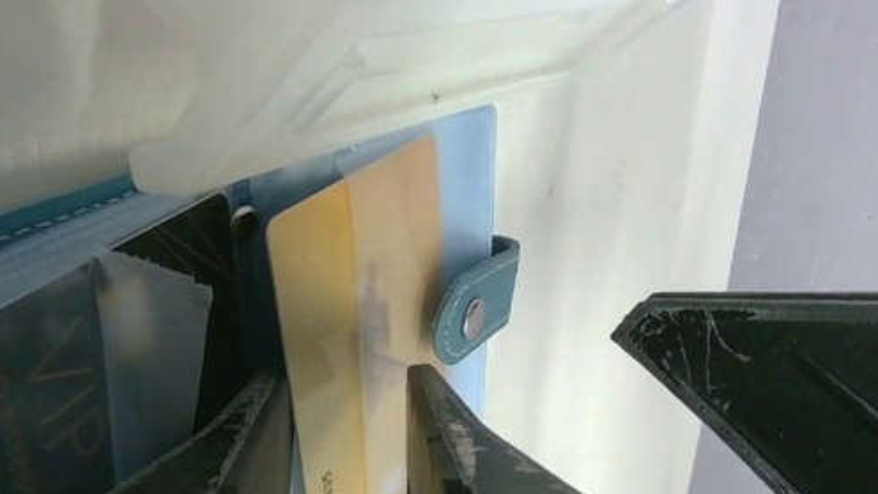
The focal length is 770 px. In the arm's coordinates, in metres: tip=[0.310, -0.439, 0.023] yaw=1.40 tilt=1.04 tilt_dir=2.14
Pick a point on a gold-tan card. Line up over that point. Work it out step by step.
Gold-tan card: at (356, 239)
Spot straight below the gripper: (346, 381)
Gap right in the image ≈ 0.000 m
Gap up in the image ≈ 0.028 m
Image right, in the arm's axes = (cos(yaw), sin(yaw)) = (cos(1.40), sin(1.40)) = (0.170, 0.985)
Image up, in the arm's axes = (-sin(yaw), cos(yaw)) = (-0.985, 0.170)
Move = gap right × image right + gap up × image up = 0.000 × (0.170, 0.985) + 0.028 × (-0.985, 0.170) = (-0.028, 0.005) m
New position = tip + move = (0.310, -0.439) + (-0.028, 0.005) = (0.282, -0.434) m
Distance to move = √((-0.028)² + 0.005²) = 0.028 m
Already lined up (within 0.02 m)? 0.028 ≥ 0.02, so no
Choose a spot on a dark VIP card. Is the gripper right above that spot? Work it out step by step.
Dark VIP card: at (27, 353)
Spot straight below the gripper: (346, 381)
Gap right in the image ≈ -0.063 m
Gap up in the image ≈ 0.024 m
Image right, in the arm's axes = (cos(yaw), sin(yaw)) = (cos(1.40), sin(1.40)) = (0.170, 0.985)
Image up, in the arm's axes = (-sin(yaw), cos(yaw)) = (-0.985, 0.170)
Move = gap right × image right + gap up × image up = -0.063 × (0.170, 0.985) + 0.024 × (-0.985, 0.170) = (-0.034, -0.058) m
New position = tip + move = (0.310, -0.439) + (-0.034, -0.058) = (0.276, -0.497) m
Distance to move = √((-0.034)² + (-0.058)²) = 0.067 m
Lined up (within 0.02 m)? 0.067 ≥ 0.02, so no
